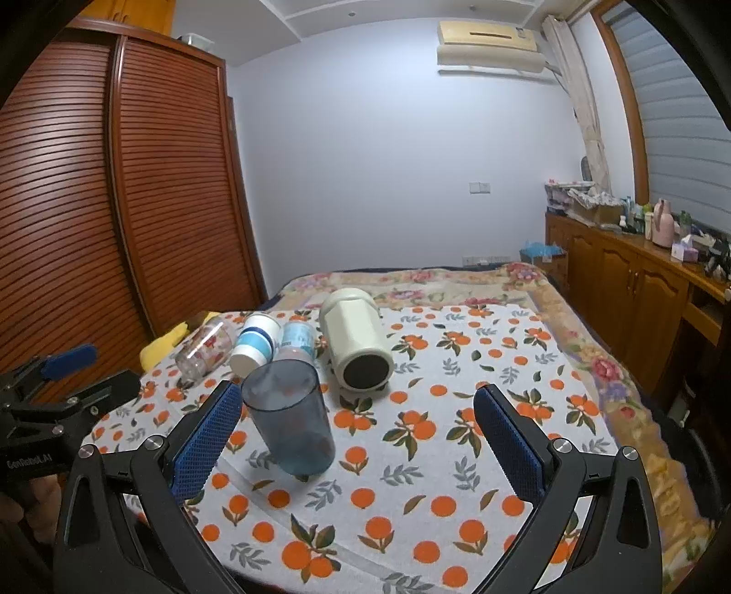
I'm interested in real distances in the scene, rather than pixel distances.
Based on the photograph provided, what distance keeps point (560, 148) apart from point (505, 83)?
0.701 metres

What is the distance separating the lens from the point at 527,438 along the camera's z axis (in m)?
0.068

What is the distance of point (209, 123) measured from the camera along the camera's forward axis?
3.348ft

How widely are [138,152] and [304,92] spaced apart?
1.728 meters

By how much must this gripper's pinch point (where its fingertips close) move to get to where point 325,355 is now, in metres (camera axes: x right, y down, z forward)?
(-0.049, 0.042, 0.288)

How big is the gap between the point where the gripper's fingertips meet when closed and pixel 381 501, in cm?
14.9

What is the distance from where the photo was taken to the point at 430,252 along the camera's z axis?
2243 mm

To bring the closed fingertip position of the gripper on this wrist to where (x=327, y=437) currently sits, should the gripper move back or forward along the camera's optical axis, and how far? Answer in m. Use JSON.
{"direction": "forward", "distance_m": 0.099}

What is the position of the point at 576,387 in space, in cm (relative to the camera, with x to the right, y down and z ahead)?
(27.3, 10.6, 26.1)

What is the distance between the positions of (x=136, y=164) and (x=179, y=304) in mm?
562

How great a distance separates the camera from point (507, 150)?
1760mm

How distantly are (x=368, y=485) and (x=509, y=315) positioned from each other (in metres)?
0.382

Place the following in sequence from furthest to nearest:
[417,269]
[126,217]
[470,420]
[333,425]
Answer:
[417,269], [126,217], [333,425], [470,420]

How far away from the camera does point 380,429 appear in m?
0.275

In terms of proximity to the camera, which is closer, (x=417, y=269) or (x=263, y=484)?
(x=263, y=484)

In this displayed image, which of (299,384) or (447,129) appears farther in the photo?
(447,129)

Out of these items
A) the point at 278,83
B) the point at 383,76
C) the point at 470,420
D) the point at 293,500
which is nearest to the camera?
the point at 293,500

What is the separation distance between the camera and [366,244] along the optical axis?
7.585 ft

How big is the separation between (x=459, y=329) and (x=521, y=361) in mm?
125

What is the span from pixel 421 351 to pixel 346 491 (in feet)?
0.770

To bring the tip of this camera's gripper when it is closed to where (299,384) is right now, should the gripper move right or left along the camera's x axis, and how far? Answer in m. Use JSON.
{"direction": "left", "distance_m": 0.048}

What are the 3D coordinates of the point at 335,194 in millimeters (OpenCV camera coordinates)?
(-185, -885, 2179)

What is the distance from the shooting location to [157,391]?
0.353 meters

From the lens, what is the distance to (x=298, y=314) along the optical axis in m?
0.561

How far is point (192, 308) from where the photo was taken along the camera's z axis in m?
0.998

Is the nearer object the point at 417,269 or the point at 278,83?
the point at 417,269

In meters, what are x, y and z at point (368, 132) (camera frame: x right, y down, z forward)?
(0.081, -1.342, 1.918)
